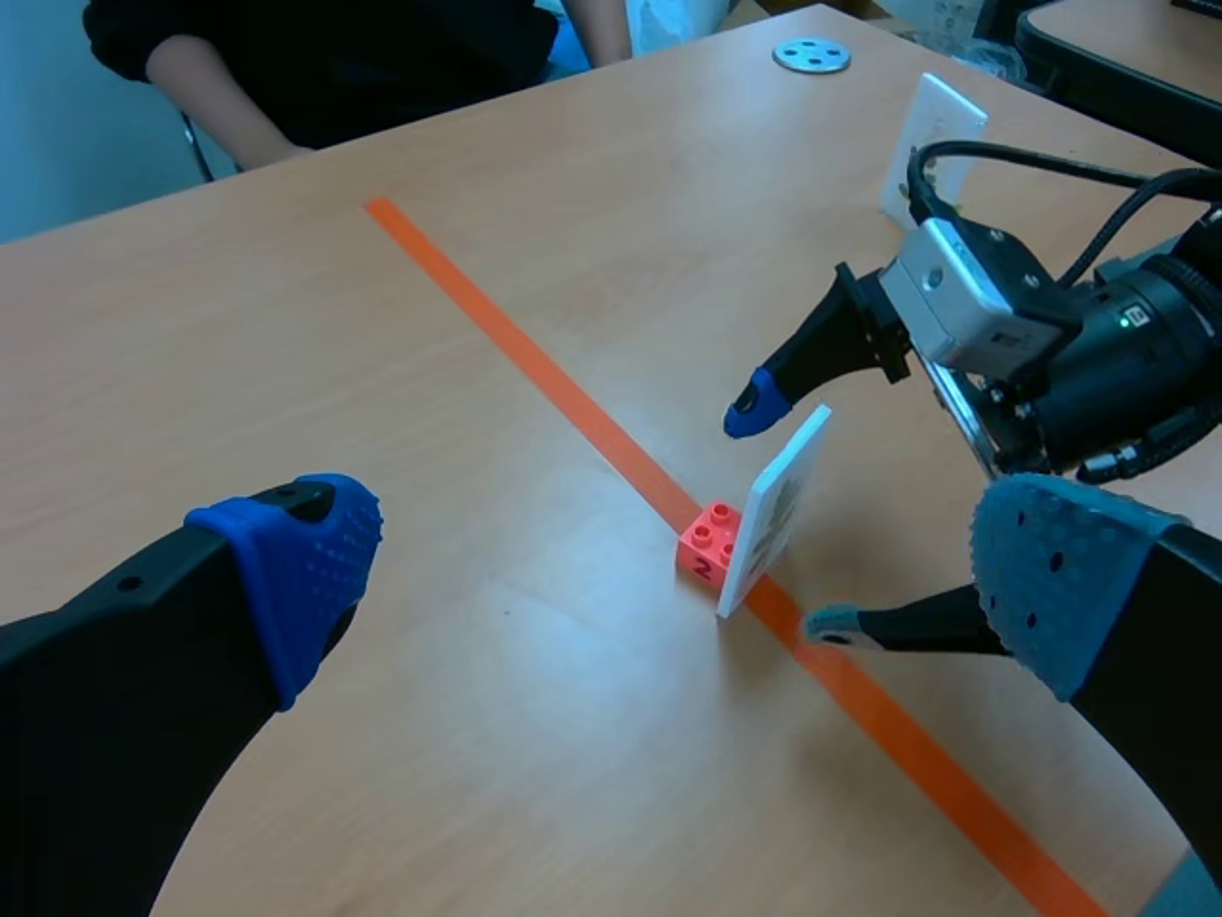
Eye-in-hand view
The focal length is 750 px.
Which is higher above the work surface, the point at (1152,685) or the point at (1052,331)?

The point at (1152,685)

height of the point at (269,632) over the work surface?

9.0in

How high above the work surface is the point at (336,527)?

8.9in

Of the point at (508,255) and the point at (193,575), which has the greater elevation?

The point at (193,575)

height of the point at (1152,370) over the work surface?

6.0in

